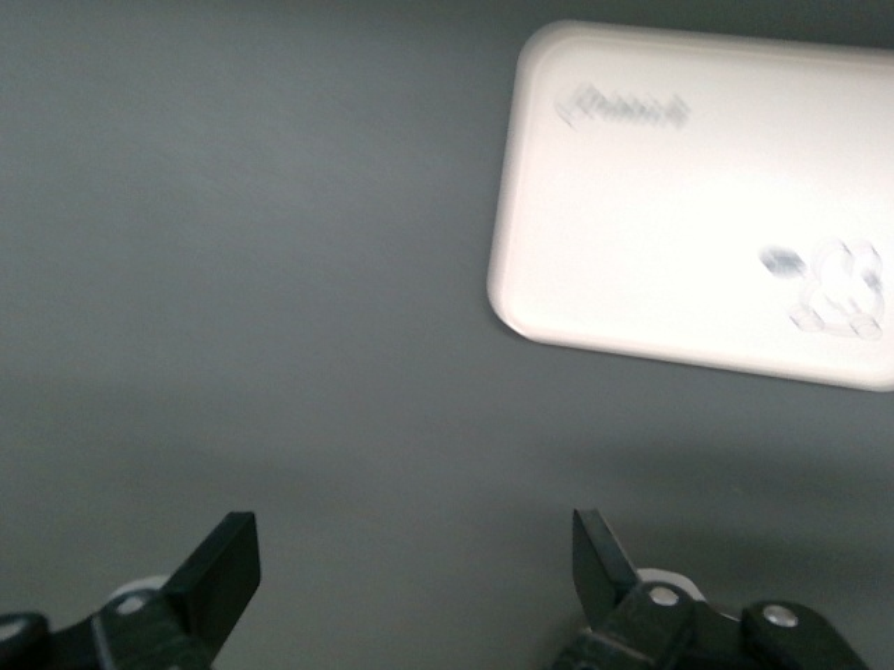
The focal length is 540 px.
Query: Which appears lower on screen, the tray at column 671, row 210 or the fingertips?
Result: In the shot, the fingertips appear lower than the tray at column 671, row 210.
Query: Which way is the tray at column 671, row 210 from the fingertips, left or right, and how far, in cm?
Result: Centering the tool tip on the tray at column 671, row 210 calls for a sideways translation of 17.0 cm to the right.
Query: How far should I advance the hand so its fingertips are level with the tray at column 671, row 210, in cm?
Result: The forward distance from the fingertips along the approach axis to the tray at column 671, row 210 is 24.2 cm.
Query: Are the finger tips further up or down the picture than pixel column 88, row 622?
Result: The finger tips are further up in the picture.
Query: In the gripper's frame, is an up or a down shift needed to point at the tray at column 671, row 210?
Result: To aim directly at the tray at column 671, row 210, the end effector must shift, in its own frame, up.
